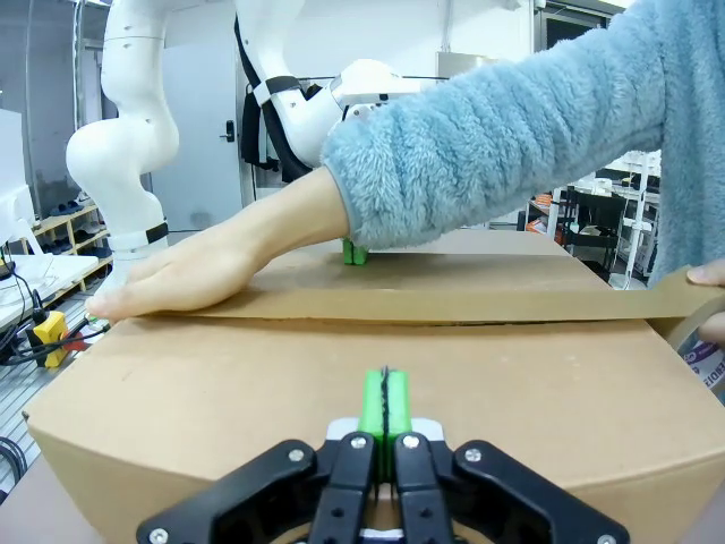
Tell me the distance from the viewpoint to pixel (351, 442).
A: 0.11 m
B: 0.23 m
A: 0.11 m

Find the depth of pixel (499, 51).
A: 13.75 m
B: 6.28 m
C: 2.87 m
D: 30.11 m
C: 2.87 m

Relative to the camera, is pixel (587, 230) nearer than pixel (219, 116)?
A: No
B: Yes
B: Yes

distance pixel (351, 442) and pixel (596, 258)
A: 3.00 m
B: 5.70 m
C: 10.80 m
A: 3.00 m

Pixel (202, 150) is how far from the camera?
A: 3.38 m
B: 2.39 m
A: 3.38 m

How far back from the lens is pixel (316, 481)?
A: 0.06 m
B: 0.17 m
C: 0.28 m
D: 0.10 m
D: 0.10 m

